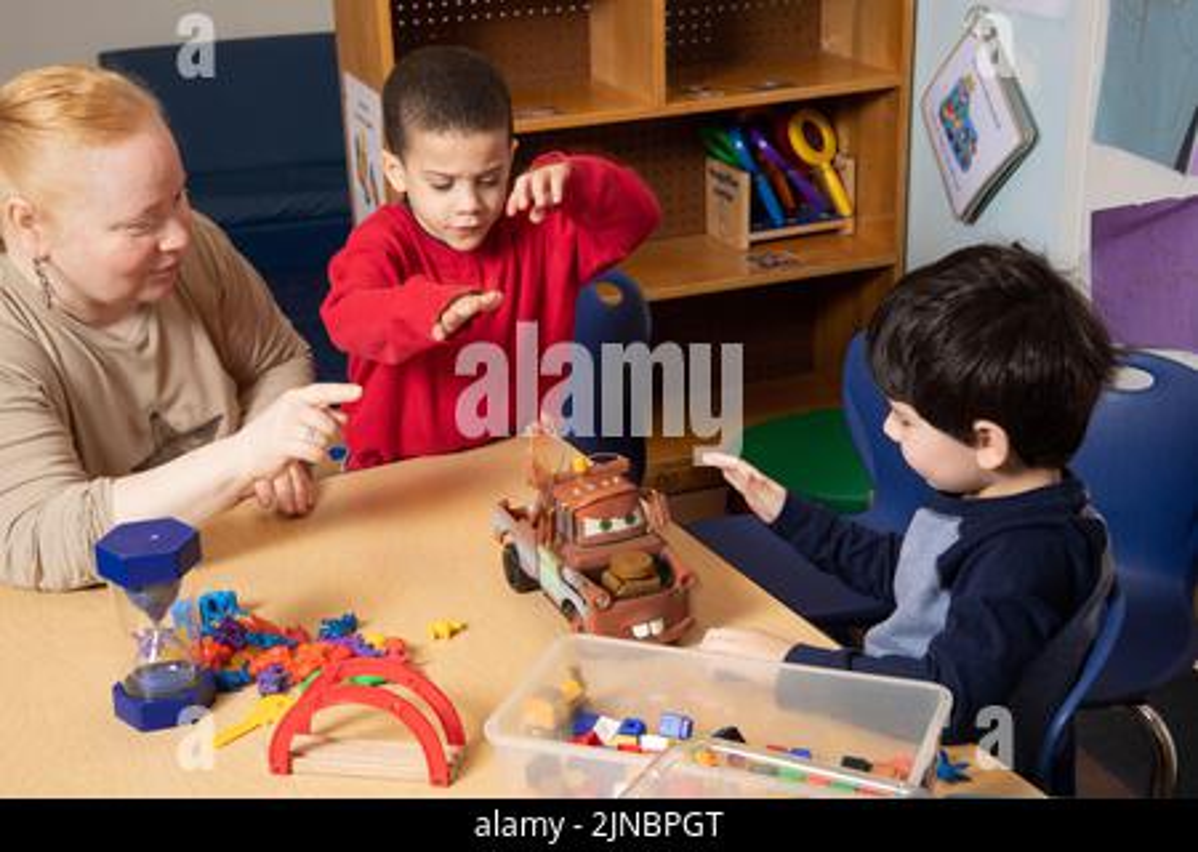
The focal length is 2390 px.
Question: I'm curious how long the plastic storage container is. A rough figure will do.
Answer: 0.4m.

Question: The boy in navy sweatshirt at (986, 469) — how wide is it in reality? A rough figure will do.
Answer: 0.3m.

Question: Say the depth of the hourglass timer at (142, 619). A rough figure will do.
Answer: 2.0m.

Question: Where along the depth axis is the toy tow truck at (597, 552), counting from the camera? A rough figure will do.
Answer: 2.0m.

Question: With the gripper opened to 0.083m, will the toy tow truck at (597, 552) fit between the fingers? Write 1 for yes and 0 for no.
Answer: 0

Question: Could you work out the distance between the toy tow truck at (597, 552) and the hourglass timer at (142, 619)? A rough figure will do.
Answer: 0.4m.

